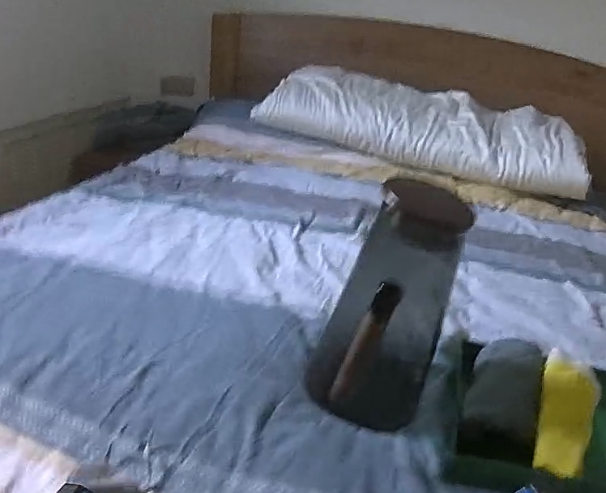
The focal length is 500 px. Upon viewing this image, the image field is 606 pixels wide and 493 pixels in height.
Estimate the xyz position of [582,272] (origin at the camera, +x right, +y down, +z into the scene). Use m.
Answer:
(0.543, 0.031, 0.884)

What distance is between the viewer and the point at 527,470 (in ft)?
1.203

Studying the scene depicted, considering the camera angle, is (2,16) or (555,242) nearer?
(555,242)

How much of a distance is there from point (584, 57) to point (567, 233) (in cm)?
83.4

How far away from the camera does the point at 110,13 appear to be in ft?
5.881

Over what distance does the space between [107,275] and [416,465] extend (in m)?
0.523

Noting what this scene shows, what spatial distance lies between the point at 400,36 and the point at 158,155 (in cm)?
89.0

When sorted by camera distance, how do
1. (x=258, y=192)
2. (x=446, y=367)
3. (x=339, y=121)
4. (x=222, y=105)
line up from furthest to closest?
(x=222, y=105), (x=339, y=121), (x=258, y=192), (x=446, y=367)

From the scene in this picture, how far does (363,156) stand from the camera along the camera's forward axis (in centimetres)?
141.9

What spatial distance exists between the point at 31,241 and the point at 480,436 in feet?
2.582

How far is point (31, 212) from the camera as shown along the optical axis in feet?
3.113

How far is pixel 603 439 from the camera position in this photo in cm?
44.0

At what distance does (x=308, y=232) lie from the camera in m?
0.917

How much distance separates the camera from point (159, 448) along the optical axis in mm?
409

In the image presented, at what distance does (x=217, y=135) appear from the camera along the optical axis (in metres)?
1.504

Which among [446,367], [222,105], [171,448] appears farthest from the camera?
[222,105]

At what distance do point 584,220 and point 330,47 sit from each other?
1.011 meters

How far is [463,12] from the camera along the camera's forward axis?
1.566 meters

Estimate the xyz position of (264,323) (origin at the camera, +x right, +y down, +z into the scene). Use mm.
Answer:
(-48, 94, 622)

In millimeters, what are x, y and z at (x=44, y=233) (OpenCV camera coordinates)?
(-472, -40, 851)

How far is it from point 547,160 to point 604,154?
0.484m

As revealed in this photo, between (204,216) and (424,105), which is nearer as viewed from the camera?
(204,216)

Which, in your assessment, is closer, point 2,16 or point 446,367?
point 446,367
